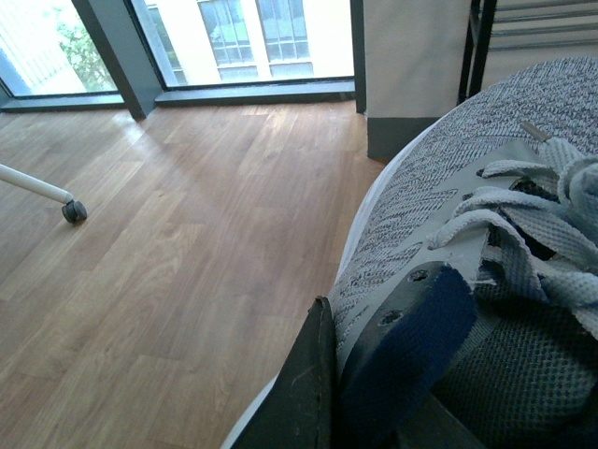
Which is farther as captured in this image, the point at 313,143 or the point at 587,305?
the point at 313,143

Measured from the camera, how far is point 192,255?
0.828 meters

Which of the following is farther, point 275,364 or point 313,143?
point 313,143

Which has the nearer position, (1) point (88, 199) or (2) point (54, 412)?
(2) point (54, 412)

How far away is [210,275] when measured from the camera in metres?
0.779

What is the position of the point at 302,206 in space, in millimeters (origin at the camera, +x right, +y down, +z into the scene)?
(8, -55, 873)

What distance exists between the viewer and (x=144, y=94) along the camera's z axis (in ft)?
4.569

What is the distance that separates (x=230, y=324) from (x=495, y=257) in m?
0.646

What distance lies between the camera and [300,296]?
2.286 ft

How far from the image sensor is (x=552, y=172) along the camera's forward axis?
0.094 m

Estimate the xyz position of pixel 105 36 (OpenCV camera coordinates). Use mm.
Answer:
(-637, -636, 1215)

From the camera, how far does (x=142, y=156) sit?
1214 mm

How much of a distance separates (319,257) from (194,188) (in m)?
0.451

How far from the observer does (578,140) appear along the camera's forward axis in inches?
4.24

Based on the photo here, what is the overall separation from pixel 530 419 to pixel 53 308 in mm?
938

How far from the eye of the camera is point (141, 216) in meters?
0.976

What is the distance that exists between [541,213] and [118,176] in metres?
1.241
